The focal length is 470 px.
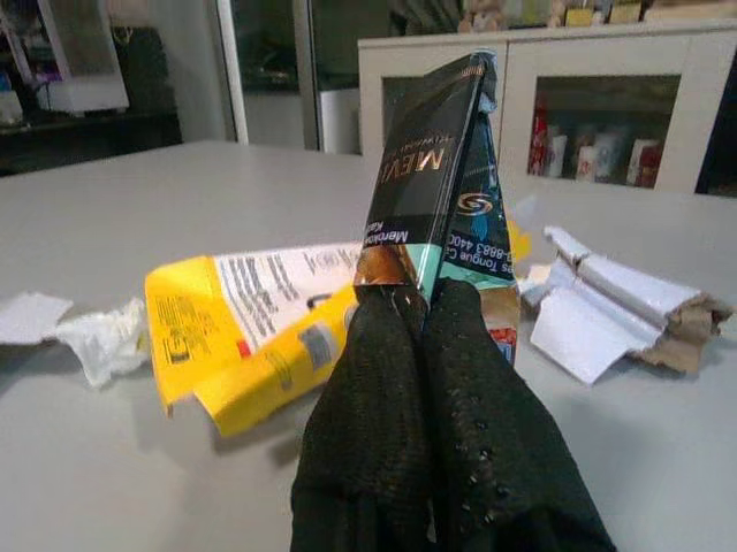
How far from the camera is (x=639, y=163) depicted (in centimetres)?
97.3

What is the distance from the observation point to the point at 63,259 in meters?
0.395

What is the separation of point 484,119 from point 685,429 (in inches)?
6.93

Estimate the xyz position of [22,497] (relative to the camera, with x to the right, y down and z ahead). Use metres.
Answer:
(-0.137, 0.087, 0.181)

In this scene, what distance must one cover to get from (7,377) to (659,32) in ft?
3.358

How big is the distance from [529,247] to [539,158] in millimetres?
857

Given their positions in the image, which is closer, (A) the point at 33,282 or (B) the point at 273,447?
(B) the point at 273,447

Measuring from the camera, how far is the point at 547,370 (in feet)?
0.809

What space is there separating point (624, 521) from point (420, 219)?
0.471 feet

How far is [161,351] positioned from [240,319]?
43 mm

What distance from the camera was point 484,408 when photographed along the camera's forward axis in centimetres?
6.2

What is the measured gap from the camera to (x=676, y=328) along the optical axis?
0.803ft

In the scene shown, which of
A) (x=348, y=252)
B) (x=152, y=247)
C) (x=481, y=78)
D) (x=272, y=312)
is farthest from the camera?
(x=152, y=247)

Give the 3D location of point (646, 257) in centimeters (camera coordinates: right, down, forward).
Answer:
(22.0, -1.4, 37.5)

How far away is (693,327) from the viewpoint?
0.240 m

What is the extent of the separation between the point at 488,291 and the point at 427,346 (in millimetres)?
47

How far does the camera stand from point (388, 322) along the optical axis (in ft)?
0.283

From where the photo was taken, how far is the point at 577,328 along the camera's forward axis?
25.5 centimetres

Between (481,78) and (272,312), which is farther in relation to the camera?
(272,312)

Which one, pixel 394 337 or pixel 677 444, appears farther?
pixel 677 444

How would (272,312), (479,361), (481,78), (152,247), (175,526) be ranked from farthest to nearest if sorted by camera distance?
(152,247), (272,312), (175,526), (481,78), (479,361)

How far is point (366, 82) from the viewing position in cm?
117.9

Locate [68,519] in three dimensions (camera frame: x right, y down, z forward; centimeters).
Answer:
(-11.3, 9.1, 17.2)
